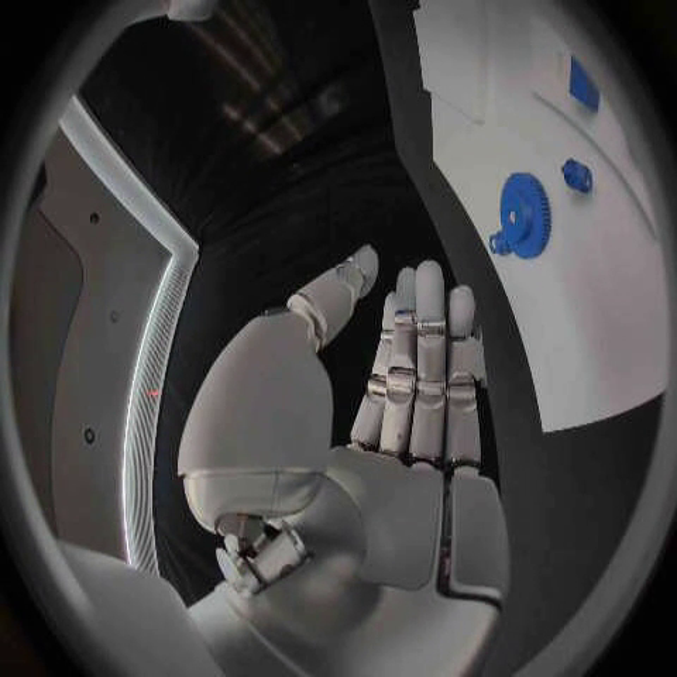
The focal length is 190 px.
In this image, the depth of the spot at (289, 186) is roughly 108.2 cm.
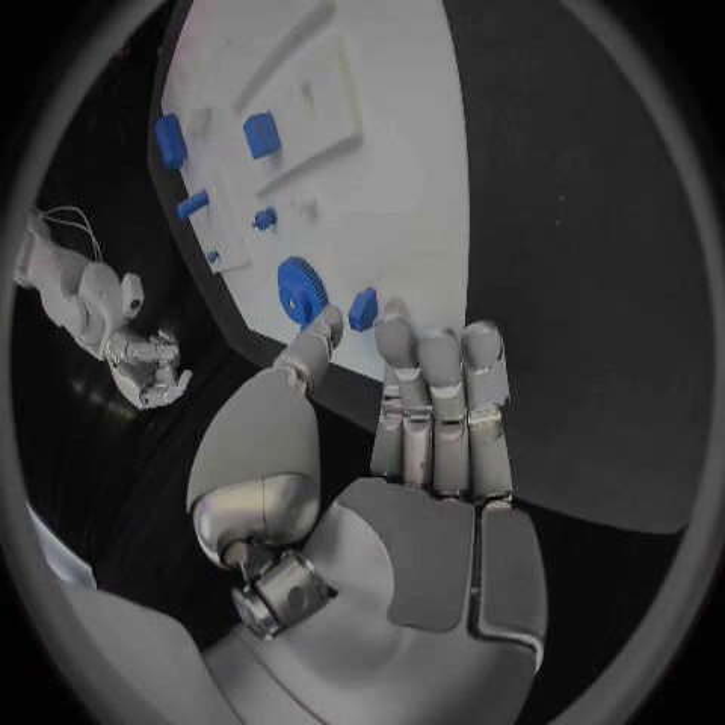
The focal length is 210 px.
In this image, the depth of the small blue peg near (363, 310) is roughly 13.2 cm.
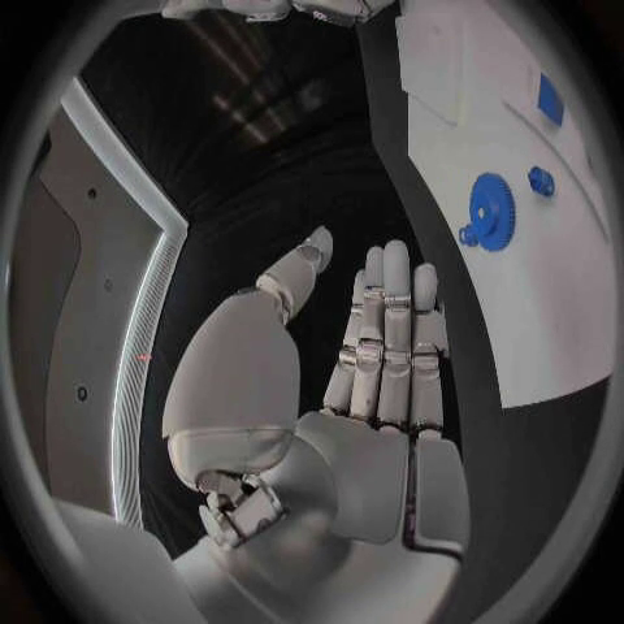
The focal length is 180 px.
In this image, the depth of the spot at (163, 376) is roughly 91.0 cm.
